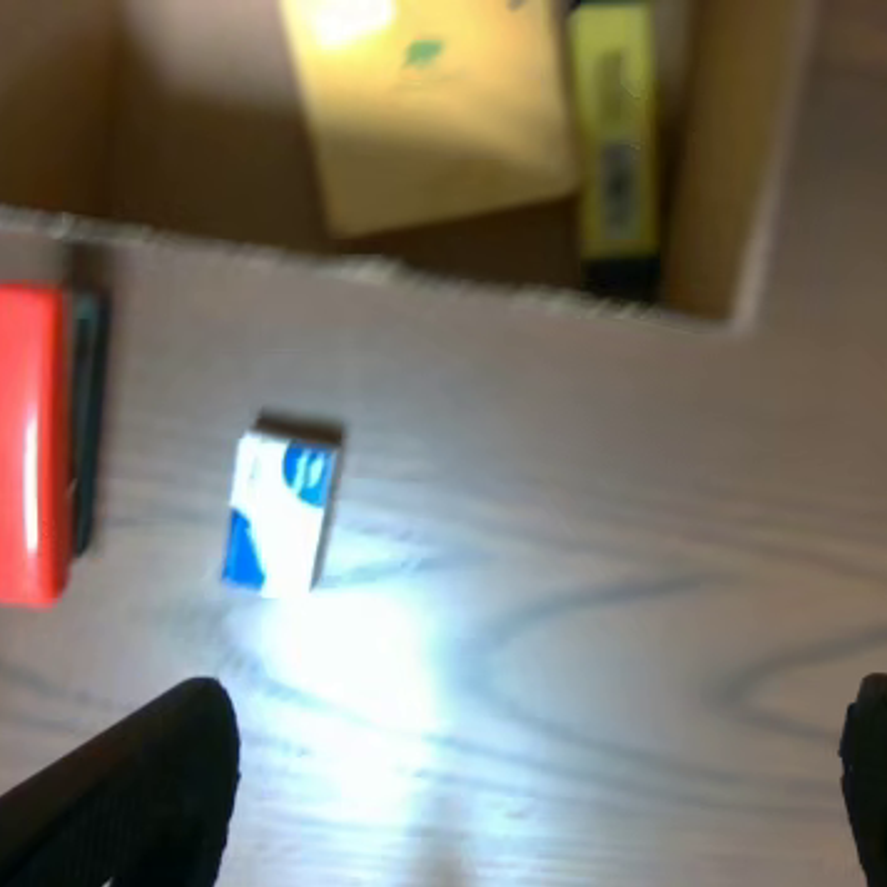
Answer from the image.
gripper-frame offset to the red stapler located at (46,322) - left 5.5 in, up 0.3 in, forward 5.9 in
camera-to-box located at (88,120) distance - 9.6 in
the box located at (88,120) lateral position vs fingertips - left 5.4 in
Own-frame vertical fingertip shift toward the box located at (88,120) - up
